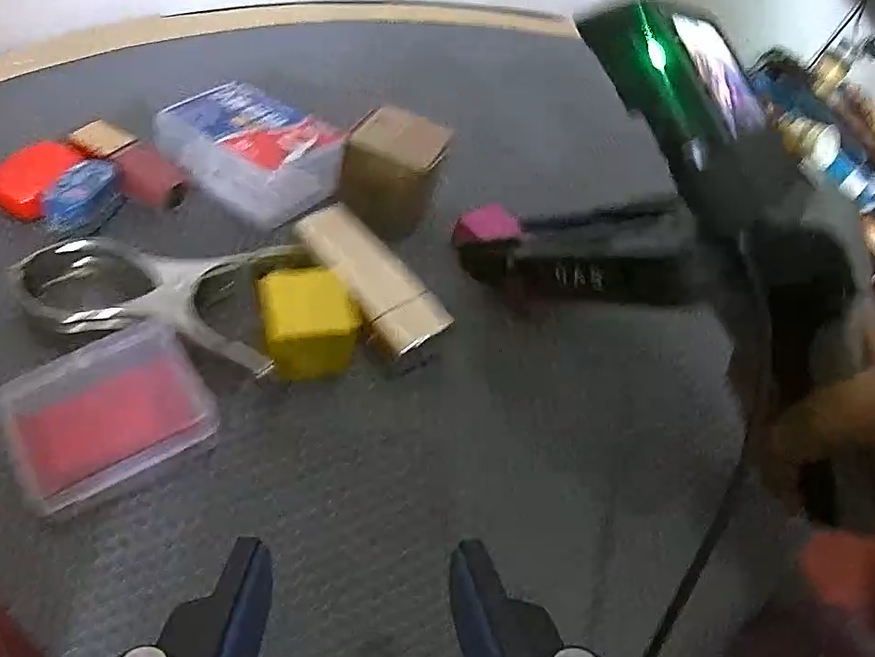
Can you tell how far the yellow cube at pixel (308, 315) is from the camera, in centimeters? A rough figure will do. Somewhere near 23 centimeters.
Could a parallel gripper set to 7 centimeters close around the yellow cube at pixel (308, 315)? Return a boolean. True
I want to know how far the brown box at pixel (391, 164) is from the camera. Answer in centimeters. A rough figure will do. 27 centimeters.
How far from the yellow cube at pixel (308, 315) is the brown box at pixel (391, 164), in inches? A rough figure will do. Around 4 inches.
